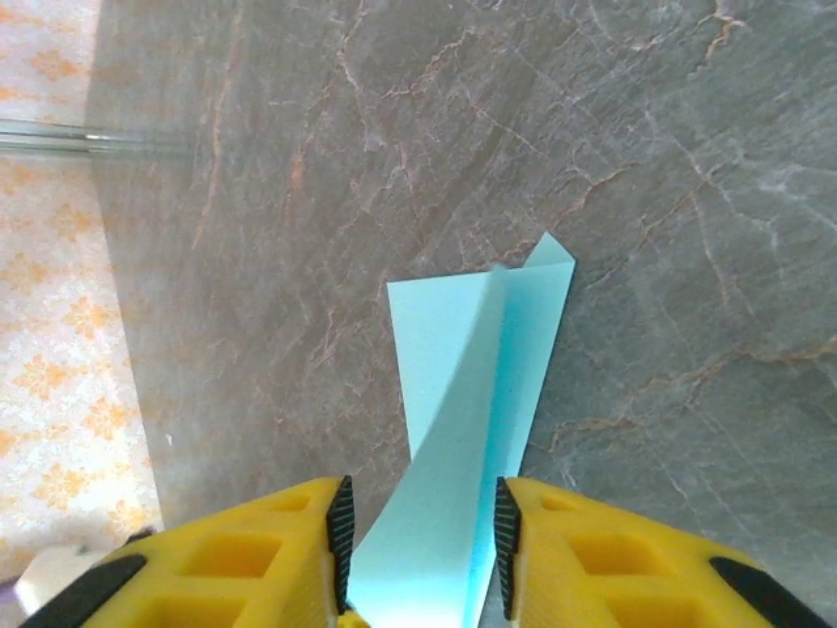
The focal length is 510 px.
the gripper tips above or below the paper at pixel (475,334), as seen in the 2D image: below
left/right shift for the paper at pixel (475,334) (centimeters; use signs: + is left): -1.7
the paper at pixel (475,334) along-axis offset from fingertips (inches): 3.2
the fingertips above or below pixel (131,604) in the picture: above
